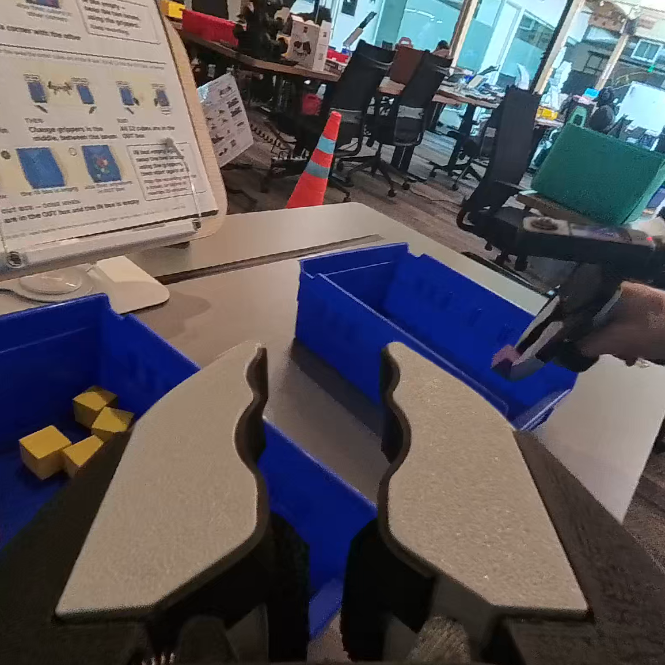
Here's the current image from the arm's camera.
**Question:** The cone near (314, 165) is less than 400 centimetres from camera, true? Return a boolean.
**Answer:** true

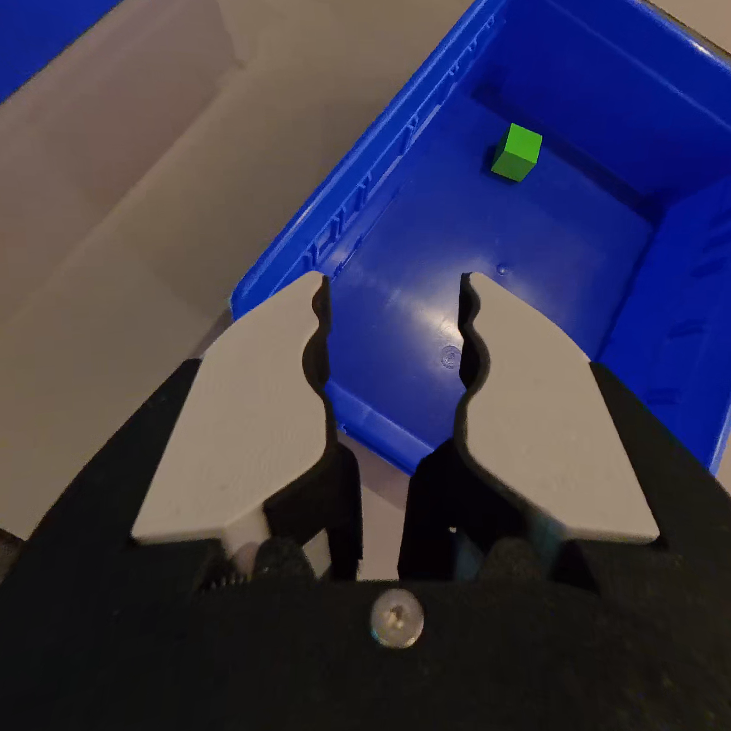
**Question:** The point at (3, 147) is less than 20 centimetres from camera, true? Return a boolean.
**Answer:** false

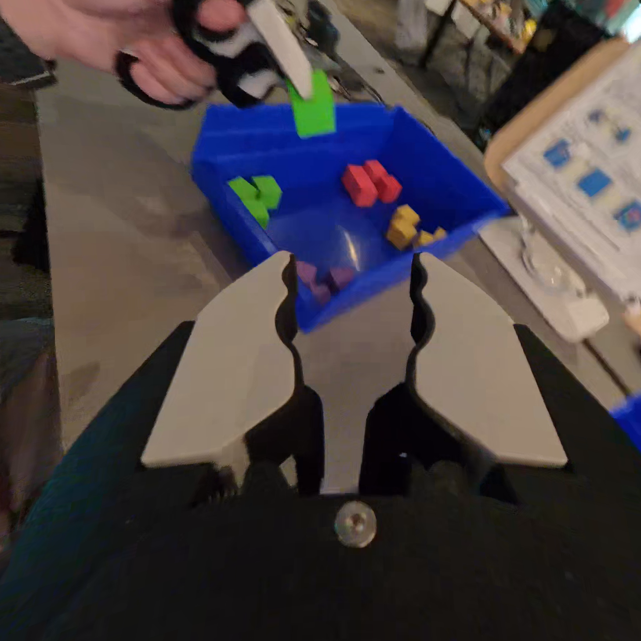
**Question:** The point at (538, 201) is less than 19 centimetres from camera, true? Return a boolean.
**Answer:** false

